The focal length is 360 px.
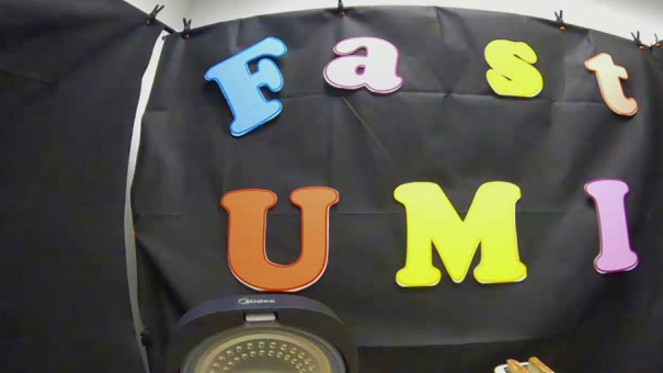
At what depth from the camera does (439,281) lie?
0.763 meters

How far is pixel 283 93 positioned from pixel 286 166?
0.250 meters

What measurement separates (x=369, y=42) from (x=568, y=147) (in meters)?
0.656

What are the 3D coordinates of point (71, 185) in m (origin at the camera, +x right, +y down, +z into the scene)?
(-0.637, -0.035, 0.688)

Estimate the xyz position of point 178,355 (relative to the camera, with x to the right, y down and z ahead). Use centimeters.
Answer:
(-16.7, 19.3, 30.2)

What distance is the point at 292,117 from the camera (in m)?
0.933

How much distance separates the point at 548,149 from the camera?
0.799m

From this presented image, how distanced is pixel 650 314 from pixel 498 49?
0.966 metres

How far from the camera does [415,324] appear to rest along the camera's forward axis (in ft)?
2.420

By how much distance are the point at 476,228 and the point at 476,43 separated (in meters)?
0.643

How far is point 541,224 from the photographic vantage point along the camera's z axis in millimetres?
752

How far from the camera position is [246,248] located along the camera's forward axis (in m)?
0.841

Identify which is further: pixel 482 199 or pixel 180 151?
pixel 180 151

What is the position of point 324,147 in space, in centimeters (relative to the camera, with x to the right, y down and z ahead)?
(-1.8, -11.5, 89.9)

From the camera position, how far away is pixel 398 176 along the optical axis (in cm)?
85.5

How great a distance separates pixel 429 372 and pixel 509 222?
461 mm

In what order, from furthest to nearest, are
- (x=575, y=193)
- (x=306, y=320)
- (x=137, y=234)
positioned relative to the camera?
(x=137, y=234)
(x=575, y=193)
(x=306, y=320)

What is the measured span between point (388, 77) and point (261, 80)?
1.190 ft

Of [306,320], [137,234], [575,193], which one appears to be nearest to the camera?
[306,320]

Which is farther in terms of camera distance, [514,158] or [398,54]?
[398,54]

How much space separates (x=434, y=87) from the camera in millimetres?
908

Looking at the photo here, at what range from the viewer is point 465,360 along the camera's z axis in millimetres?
684

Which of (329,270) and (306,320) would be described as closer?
(306,320)
